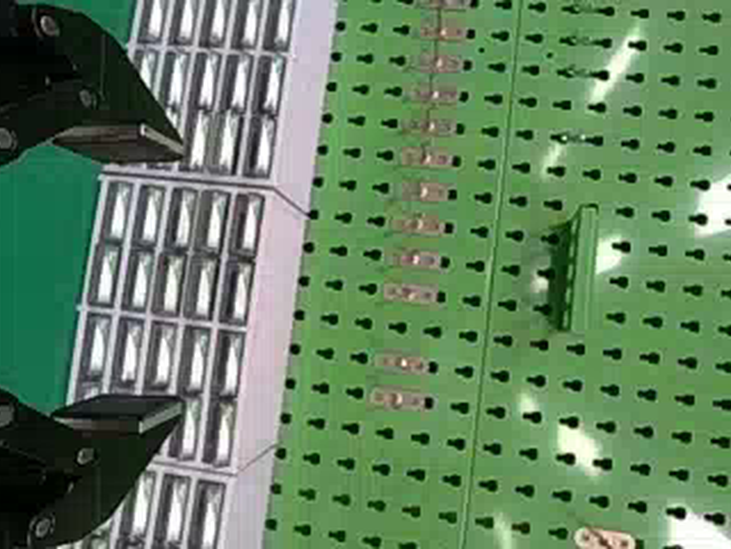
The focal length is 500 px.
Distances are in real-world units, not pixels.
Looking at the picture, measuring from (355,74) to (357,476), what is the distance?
590 mm

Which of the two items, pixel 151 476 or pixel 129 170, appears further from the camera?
pixel 129 170

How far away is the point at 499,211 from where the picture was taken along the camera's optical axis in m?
0.696

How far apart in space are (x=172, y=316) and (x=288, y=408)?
0.729 ft

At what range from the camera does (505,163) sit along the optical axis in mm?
701

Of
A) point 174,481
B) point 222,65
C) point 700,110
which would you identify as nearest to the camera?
point 174,481

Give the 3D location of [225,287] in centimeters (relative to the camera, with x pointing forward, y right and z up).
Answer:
(57.8, -16.0, -1.5)

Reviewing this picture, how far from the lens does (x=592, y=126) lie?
2.256ft

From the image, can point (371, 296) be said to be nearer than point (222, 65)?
No

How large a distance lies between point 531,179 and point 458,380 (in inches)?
11.97

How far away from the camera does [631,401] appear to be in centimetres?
64.1

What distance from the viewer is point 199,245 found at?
23.03 inches

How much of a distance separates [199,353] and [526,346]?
1.389 feet

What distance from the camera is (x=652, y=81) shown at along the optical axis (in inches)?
26.81

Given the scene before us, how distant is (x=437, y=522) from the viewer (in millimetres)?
664

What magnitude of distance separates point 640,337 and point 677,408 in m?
0.104

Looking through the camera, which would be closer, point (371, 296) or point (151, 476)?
point (151, 476)

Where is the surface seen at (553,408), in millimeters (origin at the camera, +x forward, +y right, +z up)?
(656, 258, -183)

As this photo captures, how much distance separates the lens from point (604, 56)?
695 millimetres

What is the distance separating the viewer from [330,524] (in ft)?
2.247

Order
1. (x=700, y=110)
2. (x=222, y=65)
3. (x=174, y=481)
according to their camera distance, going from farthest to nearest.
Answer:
1. (x=700, y=110)
2. (x=222, y=65)
3. (x=174, y=481)

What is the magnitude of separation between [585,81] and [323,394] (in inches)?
23.40

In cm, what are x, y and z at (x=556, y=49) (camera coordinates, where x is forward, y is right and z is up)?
(70.7, 28.0, 33.1)
